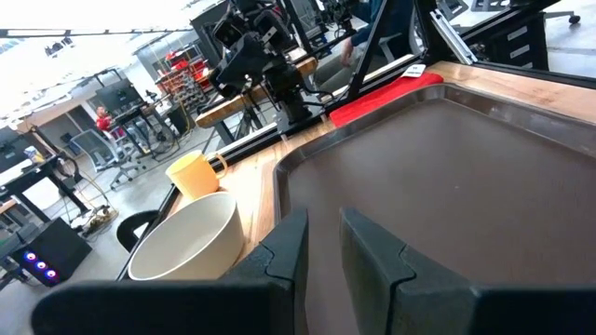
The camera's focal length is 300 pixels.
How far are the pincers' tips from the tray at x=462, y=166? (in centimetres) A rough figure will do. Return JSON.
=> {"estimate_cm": 32}
